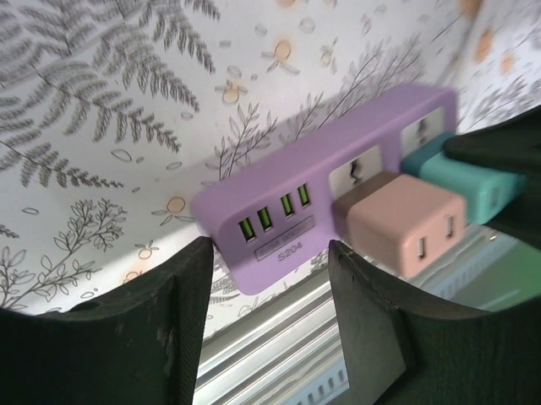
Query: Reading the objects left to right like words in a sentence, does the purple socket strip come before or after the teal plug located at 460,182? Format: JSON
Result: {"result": "before"}
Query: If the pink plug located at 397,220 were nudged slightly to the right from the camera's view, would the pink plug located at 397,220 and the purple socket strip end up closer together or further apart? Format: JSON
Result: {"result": "further apart"}
